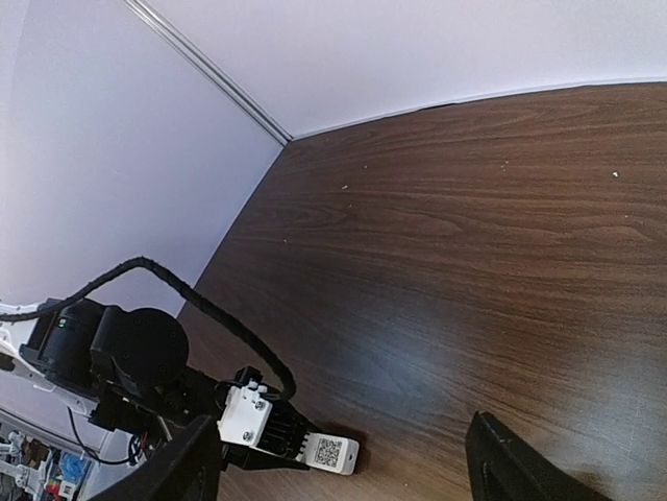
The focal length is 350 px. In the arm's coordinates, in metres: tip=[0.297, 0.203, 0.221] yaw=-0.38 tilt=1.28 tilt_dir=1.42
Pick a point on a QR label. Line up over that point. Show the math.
QR label: pixel (327, 454)
Where the gripper would land: (513, 475)
Gap right in the picture ≈ -0.161 m
Gap up in the picture ≈ 0.048 m
Picture right, in the arm's axes = (cos(yaw), sin(yaw)) = (cos(-0.38), sin(-0.38)) = (0.929, -0.371)
Picture up, in the arm's axes = (-sin(yaw), cos(yaw)) = (0.371, 0.929)
Move = gap right * picture right + gap up * picture up = -0.161 * (0.929, -0.371) + 0.048 * (0.371, 0.929) = (-0.132, 0.104) m
New position = tip + move = (0.297, 0.203) + (-0.132, 0.104) = (0.165, 0.307) m
Distance to move = sqrt((-0.132)^2 + 0.104^2) = 0.168 m
Lined up already (within 0.02 m)? 0.168 >= 0.02, so no
